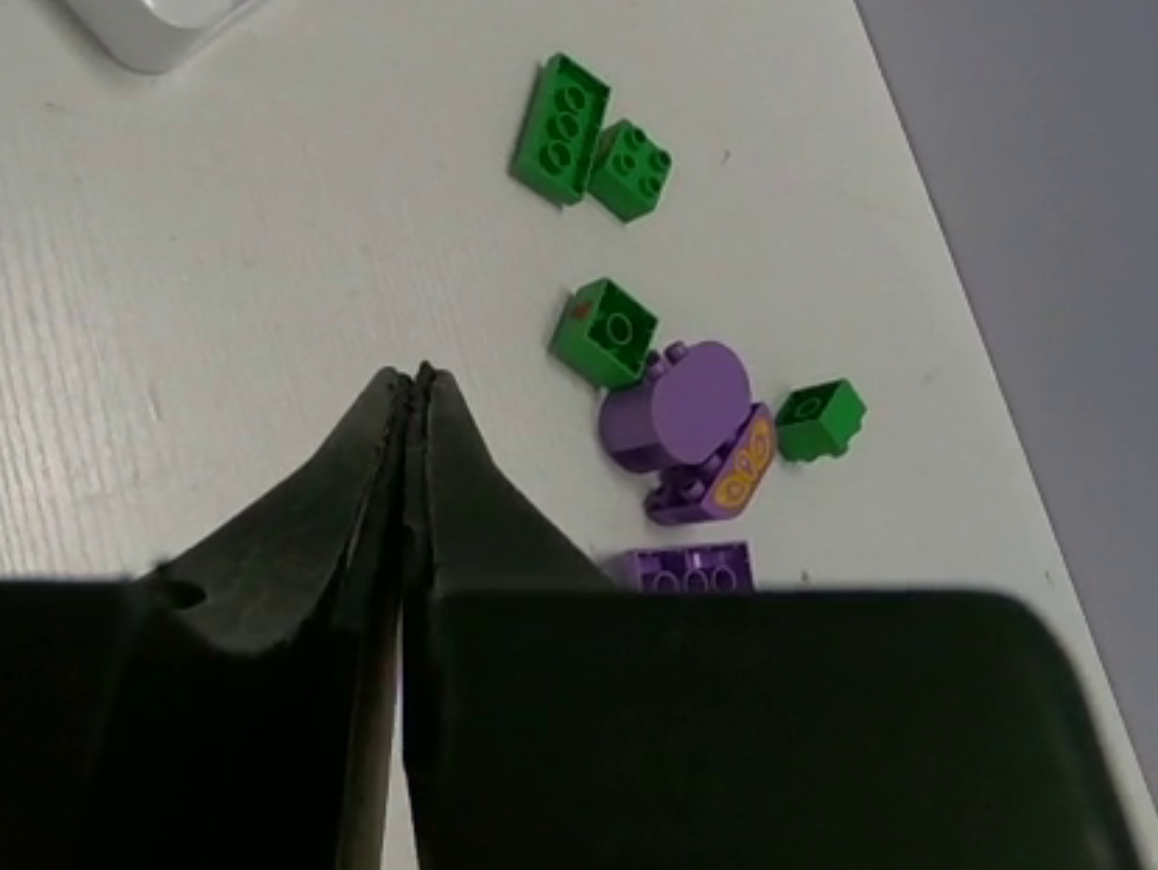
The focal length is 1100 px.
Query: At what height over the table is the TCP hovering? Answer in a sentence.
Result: The drop is 8.6 inches.
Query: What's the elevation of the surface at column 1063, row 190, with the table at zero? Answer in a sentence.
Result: Its height is 2.8 inches.
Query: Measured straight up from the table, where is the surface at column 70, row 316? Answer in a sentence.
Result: Its height is 0.0 inches.
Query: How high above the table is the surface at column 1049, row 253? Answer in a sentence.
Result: It's 2.1 inches up.
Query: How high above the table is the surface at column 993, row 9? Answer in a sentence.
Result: Its height is 2.9 inches.
